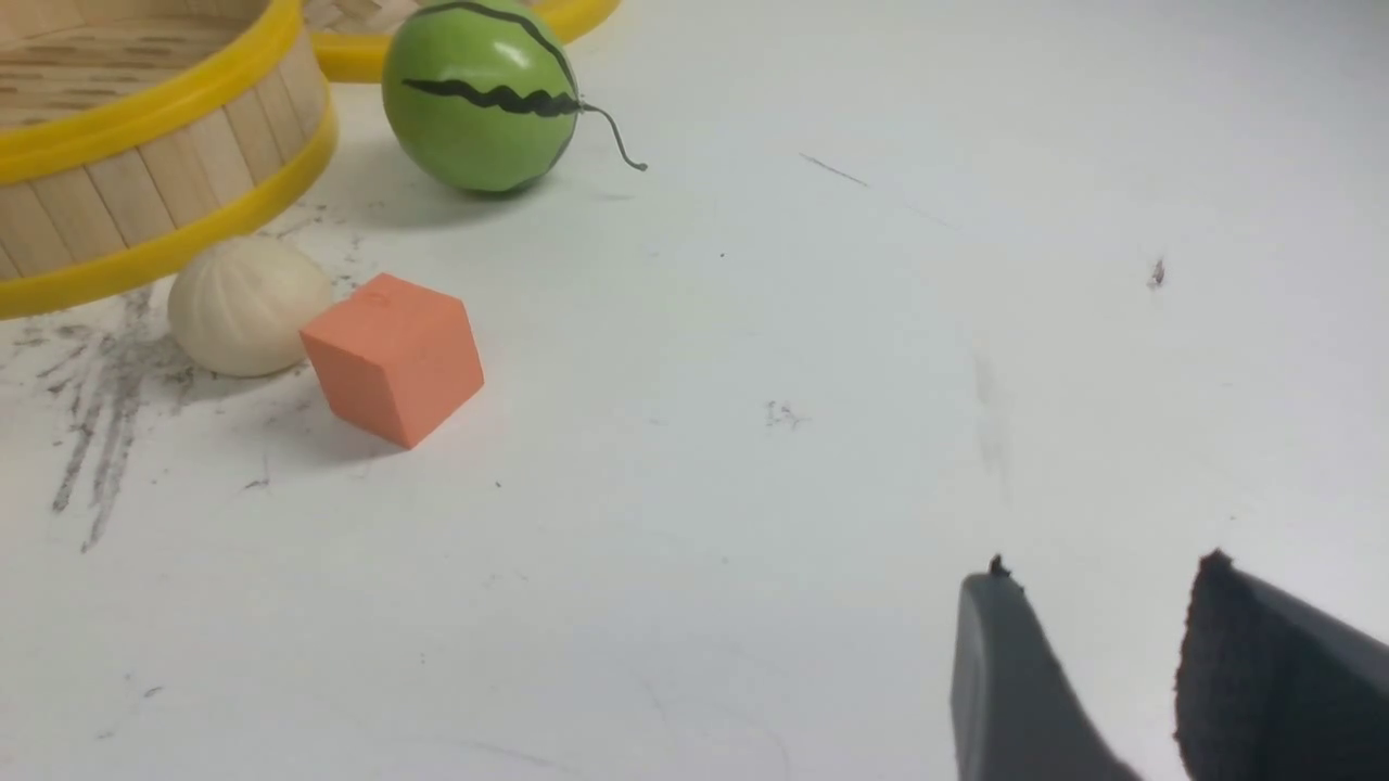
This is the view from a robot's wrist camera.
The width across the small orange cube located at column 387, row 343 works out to 5.4 cm.
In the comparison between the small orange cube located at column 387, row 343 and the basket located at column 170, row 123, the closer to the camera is the small orange cube.
